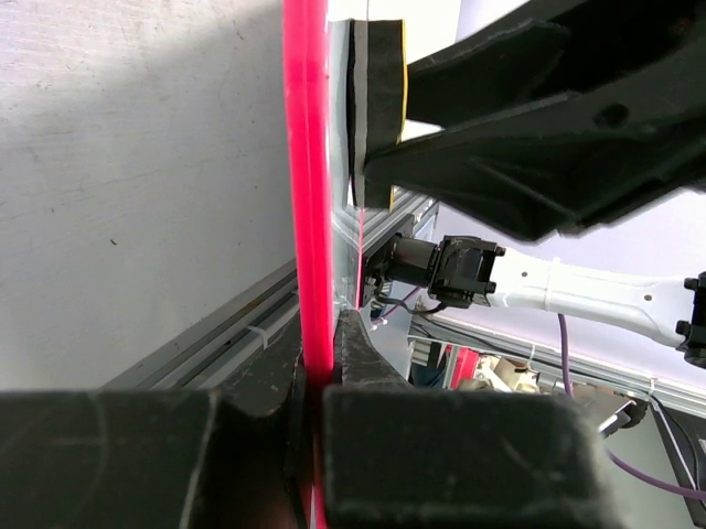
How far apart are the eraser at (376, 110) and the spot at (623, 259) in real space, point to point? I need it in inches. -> 30.8 in.
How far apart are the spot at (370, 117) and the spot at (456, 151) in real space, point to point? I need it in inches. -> 1.3 in.
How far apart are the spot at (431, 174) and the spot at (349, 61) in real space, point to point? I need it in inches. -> 1.9 in.
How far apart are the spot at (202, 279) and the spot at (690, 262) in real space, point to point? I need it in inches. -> 31.8 in.
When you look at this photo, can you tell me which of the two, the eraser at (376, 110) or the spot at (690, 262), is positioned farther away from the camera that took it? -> The spot at (690, 262).
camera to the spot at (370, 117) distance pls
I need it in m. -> 0.136 m.
